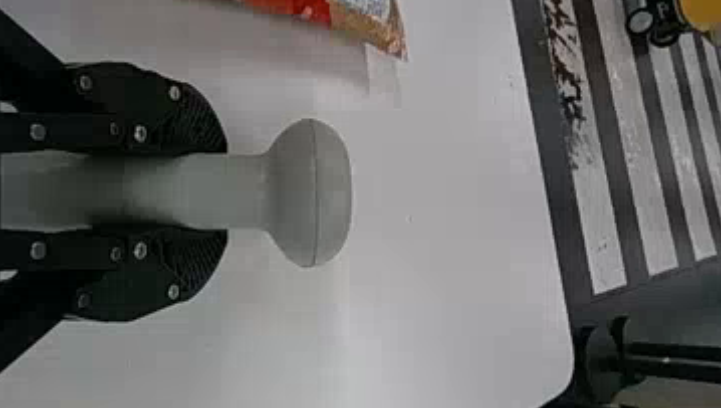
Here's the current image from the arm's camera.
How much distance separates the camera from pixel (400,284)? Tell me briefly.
Depth: 325 mm.
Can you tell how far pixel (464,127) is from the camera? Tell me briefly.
Close to 406 mm.
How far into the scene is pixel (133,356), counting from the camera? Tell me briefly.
It's about 213 mm away.
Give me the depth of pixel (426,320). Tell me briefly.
Close to 336 mm.
